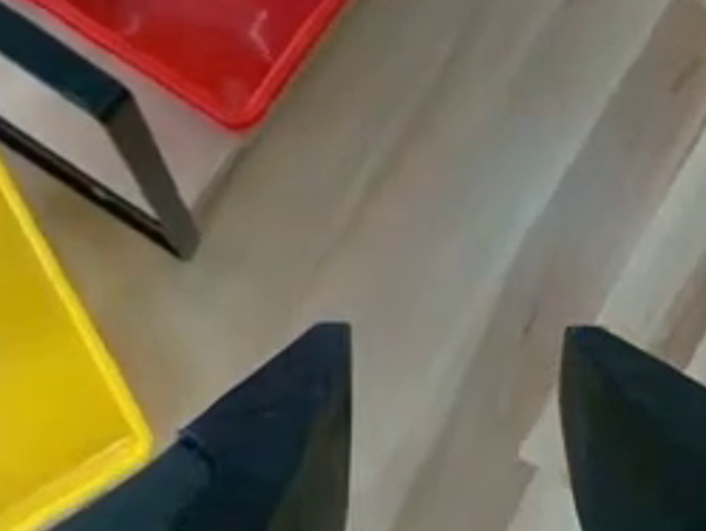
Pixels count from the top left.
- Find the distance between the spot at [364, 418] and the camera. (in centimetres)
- 39.0 cm
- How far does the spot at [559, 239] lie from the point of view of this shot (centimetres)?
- 40.8 cm
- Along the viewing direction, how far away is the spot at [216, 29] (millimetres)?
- 368 mm
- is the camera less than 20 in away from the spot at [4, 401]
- yes
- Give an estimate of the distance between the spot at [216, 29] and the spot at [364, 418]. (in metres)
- 0.171 m
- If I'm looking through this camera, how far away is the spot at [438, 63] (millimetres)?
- 421 mm
